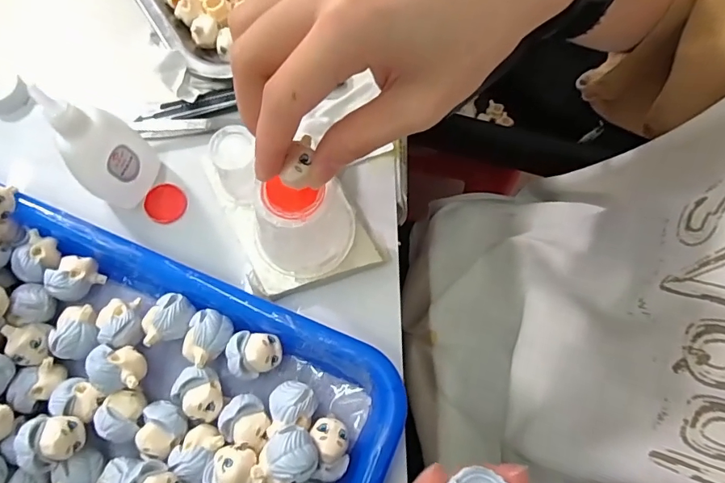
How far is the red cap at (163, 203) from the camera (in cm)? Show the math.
Opposite edges: (143, 203), (187, 203)
True size: about 2.8 cm
Size in pixels = 187 - 143 = 44 px
Focal length: about 460 px
Depth = focal length * true size / size in pixels = 460 * 2.8 / 44 = 29.3 cm
